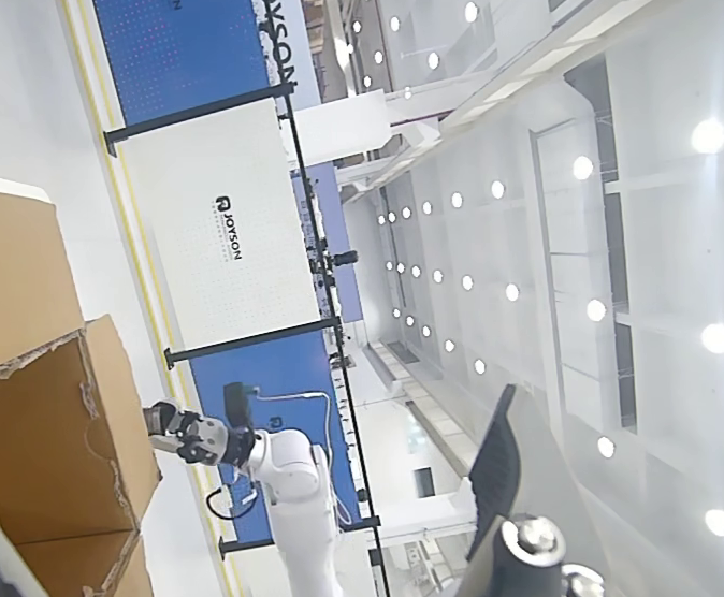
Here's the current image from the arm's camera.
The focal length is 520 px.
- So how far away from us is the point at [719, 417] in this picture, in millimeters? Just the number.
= 4484
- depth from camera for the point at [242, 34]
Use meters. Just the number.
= 3.019
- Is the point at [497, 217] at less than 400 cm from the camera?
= Nope.
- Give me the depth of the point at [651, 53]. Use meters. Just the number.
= 4.633
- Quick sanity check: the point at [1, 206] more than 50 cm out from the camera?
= Nope.
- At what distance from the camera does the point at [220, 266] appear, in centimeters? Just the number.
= 313.2
